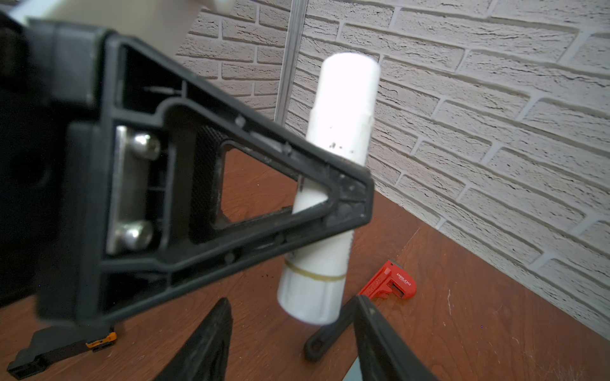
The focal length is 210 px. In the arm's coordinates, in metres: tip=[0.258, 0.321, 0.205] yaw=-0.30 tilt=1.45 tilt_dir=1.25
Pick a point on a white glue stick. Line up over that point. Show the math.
White glue stick: pixel (340, 129)
Where the gripper would land: (289, 308)
Error right in the image ≈ 0.006 m
Error up in the image ≈ 0.022 m
Image right, in the arm's axes = (cos(yaw), sin(yaw)) = (cos(-0.30), sin(-0.30)) = (0.955, -0.296)
Image up, in the arm's axes = (-sin(yaw), cos(yaw)) = (0.296, 0.955)
Move = error right × image right + error up × image up = 0.006 × (0.955, -0.296) + 0.022 × (0.296, 0.955) = (0.012, 0.019) m
New position = tip + move = (0.258, 0.321) + (0.012, 0.019) = (0.270, 0.340) m
Length of the move = √(0.012² + 0.019²) = 0.022 m
Lined up to begin with (within 0.02 m)? 0.022 ≥ 0.02, so no
